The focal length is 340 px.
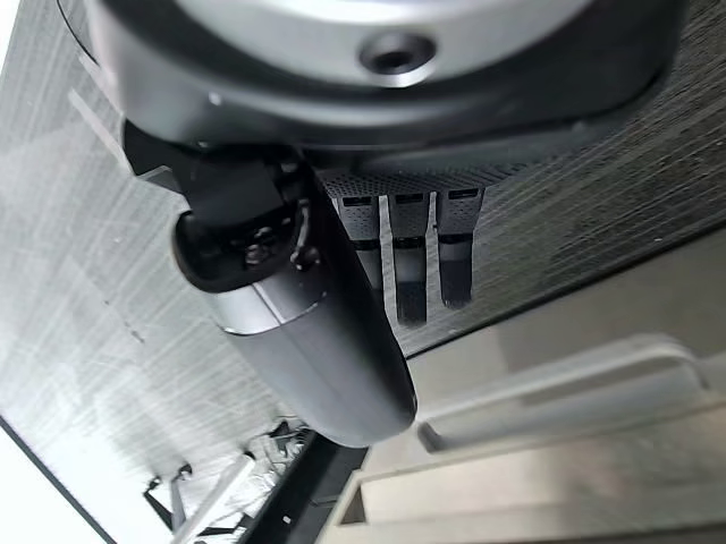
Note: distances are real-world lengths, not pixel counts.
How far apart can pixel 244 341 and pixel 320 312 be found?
17mm

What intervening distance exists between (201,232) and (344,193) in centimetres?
3.4

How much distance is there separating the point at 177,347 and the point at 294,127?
1308 millimetres

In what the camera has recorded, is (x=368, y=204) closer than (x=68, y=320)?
Yes

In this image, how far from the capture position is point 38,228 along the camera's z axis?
1.18m

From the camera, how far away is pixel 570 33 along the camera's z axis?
0.04 metres

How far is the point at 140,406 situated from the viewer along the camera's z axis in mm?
1444

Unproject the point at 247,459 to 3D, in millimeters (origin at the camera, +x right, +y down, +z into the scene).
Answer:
(-423, 637, 1240)

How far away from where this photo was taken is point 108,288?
3.858 ft

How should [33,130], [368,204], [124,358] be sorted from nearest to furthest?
[368,204]
[33,130]
[124,358]

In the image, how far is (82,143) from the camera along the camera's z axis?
94.0 centimetres

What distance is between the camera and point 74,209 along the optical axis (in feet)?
3.50

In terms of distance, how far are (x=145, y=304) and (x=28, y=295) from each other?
712 millimetres

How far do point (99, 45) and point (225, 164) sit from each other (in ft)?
0.07

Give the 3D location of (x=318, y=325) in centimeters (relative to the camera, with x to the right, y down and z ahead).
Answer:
(-0.9, 0.8, 6.6)

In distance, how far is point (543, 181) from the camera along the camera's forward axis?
1.906 feet

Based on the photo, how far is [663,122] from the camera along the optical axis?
494mm

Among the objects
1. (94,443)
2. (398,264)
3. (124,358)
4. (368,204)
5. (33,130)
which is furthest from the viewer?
(94,443)

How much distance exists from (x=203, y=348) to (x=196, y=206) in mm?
1194

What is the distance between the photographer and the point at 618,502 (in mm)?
130

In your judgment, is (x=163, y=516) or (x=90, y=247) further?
(x=163, y=516)

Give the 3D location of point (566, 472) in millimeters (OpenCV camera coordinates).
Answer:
(88, 82, 149)

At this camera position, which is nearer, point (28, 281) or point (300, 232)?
point (300, 232)
